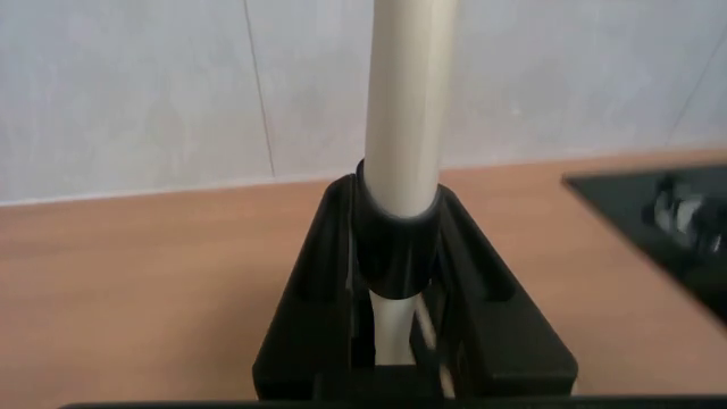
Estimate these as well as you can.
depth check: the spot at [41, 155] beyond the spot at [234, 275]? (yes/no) Yes
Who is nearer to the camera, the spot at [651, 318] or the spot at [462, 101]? spot at [651, 318]
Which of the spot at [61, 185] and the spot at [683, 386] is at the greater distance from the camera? spot at [61, 185]
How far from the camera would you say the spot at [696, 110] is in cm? 76.3
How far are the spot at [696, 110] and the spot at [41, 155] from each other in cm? 123.6
